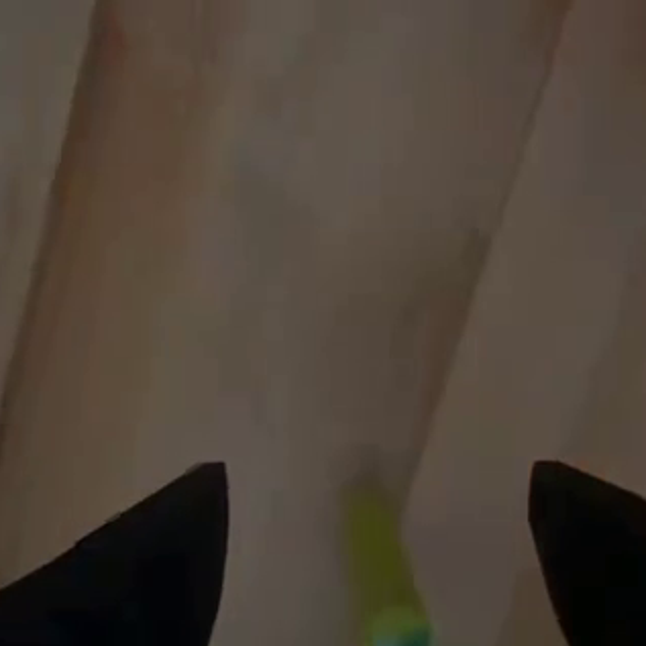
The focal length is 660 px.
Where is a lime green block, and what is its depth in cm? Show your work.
Pixel: (388, 600)
Opposite edges: (352, 599), (416, 591)
Apparent span = sqrt((416 - 352)^2 + (599 - 591)^2) = 64 px
Physical span ≈ 1.6 cm
Distance from the camera = focal length * physical span / apparent span = 660 * 1.6 / 64 = 16.5 cm
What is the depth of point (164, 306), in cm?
21.1
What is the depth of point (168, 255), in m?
0.21
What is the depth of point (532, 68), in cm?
20.1
